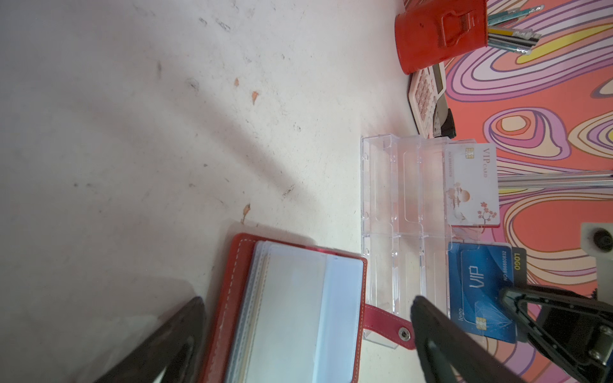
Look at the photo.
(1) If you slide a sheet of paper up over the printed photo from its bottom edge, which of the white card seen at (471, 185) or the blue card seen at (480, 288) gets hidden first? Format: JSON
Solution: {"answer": "the blue card"}
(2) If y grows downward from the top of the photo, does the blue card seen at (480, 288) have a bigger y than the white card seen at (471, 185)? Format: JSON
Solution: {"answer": "yes"}
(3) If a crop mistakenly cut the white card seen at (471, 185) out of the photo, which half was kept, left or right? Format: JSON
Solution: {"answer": "left"}
